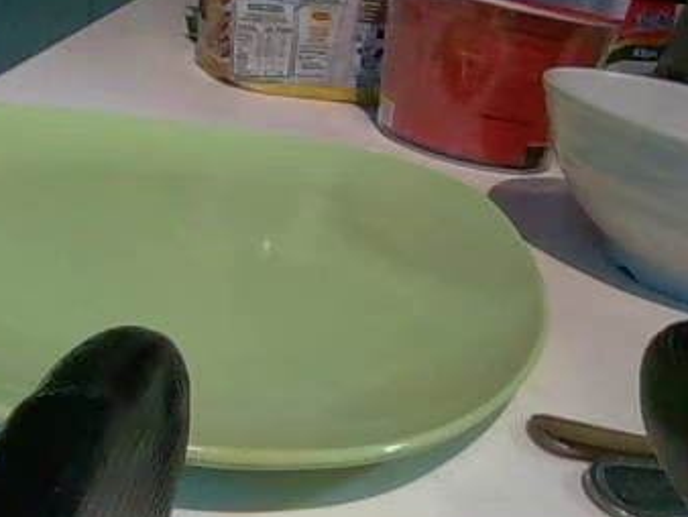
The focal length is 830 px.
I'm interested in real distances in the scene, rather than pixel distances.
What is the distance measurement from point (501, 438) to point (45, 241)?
14.5 cm

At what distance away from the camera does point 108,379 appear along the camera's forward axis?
0.282 feet

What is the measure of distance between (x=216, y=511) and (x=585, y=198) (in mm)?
209

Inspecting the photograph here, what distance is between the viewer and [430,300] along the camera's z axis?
0.835 ft

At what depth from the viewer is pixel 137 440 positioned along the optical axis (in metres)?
0.085

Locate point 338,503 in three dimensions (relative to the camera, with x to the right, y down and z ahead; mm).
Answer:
(-1, 50, 166)

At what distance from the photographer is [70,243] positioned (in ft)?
0.823

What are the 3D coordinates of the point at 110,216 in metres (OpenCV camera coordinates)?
(-0.077, -0.013, 0.274)

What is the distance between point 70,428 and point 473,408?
0.118 metres

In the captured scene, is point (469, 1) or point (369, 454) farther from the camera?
point (469, 1)

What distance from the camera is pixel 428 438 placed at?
16.3 centimetres

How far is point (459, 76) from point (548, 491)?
0.276 m

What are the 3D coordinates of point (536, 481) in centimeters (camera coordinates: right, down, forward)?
(4.4, 5.2, 18.8)

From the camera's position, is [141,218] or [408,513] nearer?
[408,513]

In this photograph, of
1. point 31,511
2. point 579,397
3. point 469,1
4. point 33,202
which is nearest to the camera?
point 31,511

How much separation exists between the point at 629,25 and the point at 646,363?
424 mm

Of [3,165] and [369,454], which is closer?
[369,454]

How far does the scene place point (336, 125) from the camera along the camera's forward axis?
0.465 meters

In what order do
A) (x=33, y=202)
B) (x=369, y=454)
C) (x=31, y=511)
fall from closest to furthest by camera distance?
1. (x=31, y=511)
2. (x=369, y=454)
3. (x=33, y=202)

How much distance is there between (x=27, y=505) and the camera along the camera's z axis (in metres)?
0.065

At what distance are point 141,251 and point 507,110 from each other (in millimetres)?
233

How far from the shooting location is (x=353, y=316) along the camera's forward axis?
0.239 m

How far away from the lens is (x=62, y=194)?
28.3 cm
